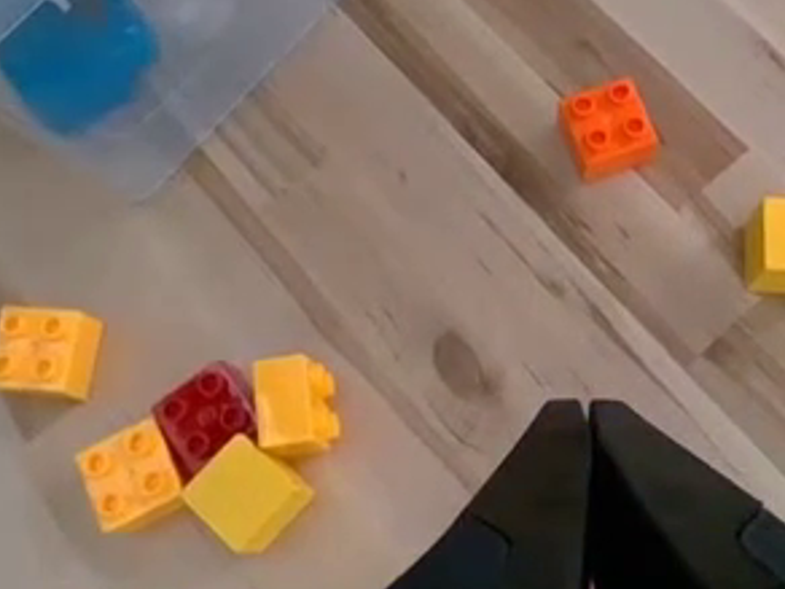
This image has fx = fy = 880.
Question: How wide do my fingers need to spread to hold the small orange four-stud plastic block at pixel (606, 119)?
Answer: About 0.033 meters.

